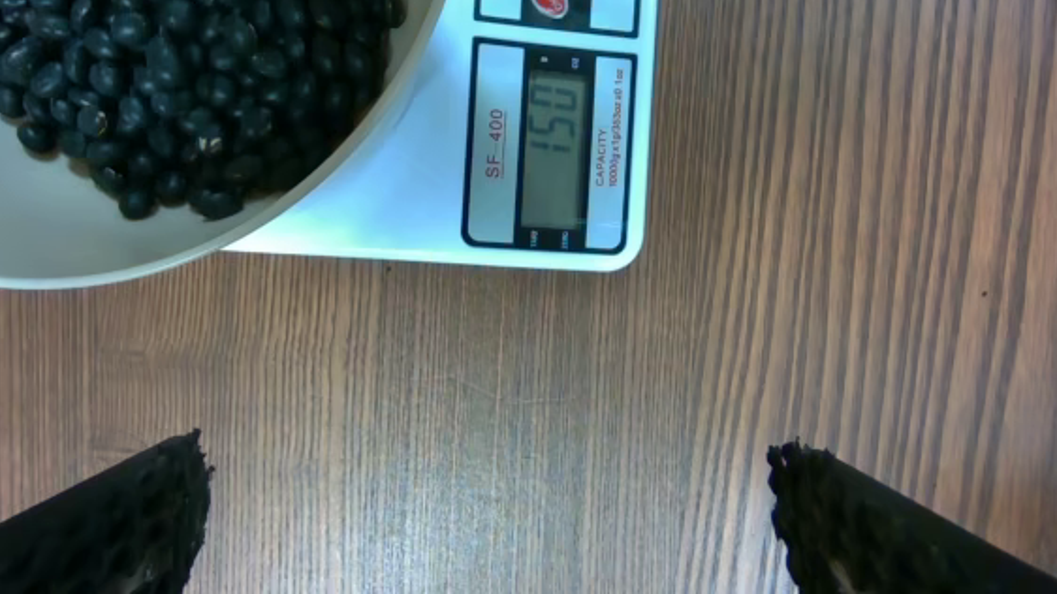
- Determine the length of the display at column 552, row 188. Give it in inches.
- Roughly 2.0 inches.
